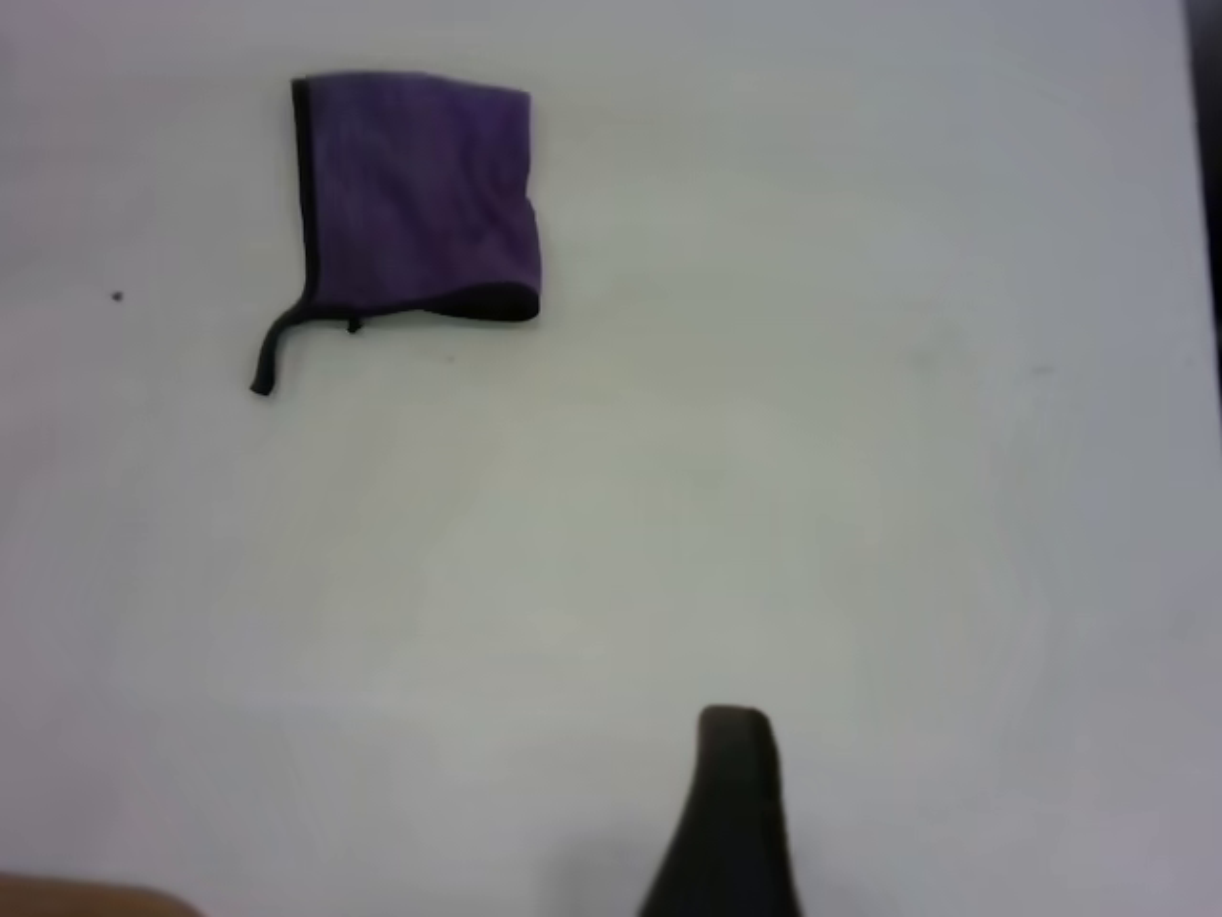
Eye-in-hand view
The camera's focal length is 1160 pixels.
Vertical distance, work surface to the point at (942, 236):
0.0 cm
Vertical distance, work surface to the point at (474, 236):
1.6 cm
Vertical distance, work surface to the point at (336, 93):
1.8 cm
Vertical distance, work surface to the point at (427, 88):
1.9 cm
